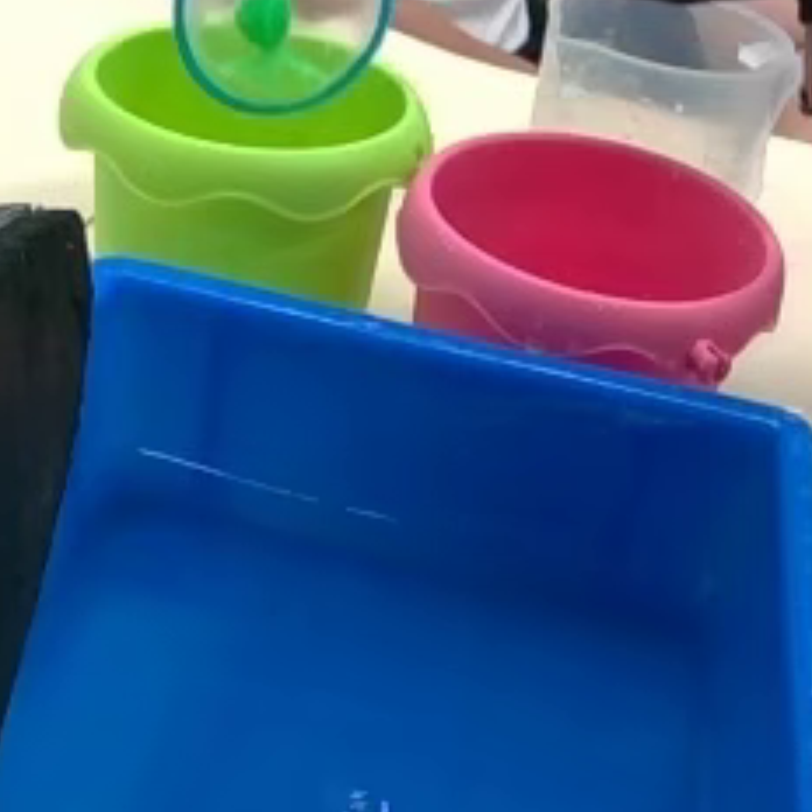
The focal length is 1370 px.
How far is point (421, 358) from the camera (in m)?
0.334
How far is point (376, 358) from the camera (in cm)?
33.6
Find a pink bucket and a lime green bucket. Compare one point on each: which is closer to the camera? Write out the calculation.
Pink bucket: at (586, 250), depth ≈ 41.9 cm
Lime green bucket: at (204, 183), depth ≈ 37.8 cm
Compare the depths: 37.8 < 41.9
Answer: lime green bucket
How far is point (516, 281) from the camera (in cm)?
34.8
